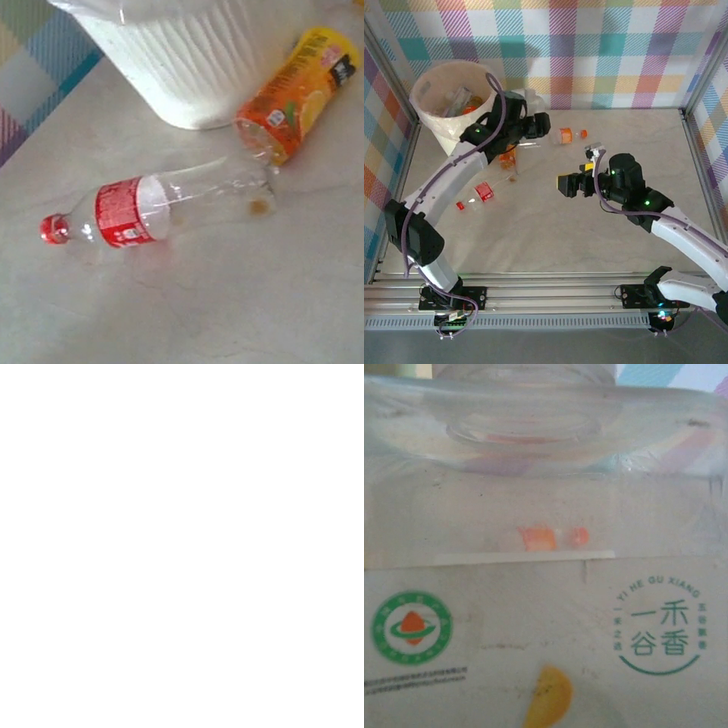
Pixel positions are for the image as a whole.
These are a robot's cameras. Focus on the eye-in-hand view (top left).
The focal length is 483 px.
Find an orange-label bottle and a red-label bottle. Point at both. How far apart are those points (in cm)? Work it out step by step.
Orange-label bottle: at (303, 102), depth ≈ 42.3 cm
Red-label bottle: at (133, 211), depth ≈ 42.1 cm
Gap across the image ≈ 17.7 cm
Depth gap = 42.3 - 42.1 = 0.2 cm
Distance = √(gap across the image² + depth gap²) = √(17.7² + 0.2²) = 17.7 cm
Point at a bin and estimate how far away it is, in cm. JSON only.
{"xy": [217, 41], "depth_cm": 43.2}
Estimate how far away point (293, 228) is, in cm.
40.5
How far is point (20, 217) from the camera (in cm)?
58.4
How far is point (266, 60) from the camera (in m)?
0.467
